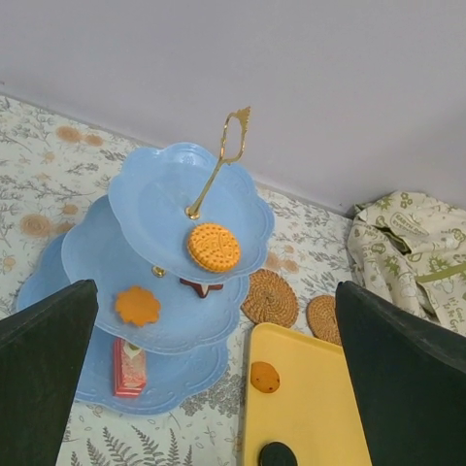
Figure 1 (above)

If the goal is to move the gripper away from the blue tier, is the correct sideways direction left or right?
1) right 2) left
1
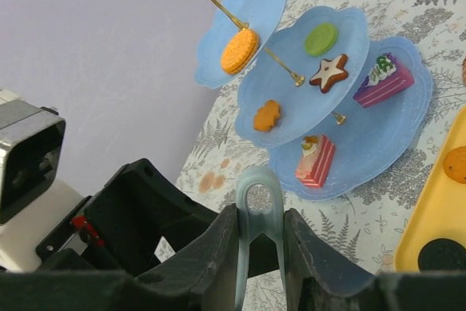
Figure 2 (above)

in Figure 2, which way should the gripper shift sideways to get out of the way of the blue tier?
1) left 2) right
1
